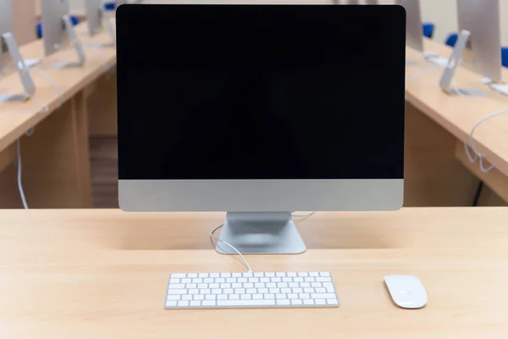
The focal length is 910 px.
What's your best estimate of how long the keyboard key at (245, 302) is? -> 0.09 m.
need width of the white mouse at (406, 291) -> 0.06 m.
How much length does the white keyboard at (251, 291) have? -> 0.28 m.
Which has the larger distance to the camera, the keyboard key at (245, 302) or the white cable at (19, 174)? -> The white cable.
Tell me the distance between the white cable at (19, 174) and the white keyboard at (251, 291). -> 1.71 m.
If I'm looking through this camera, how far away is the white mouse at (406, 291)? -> 1.50 m.
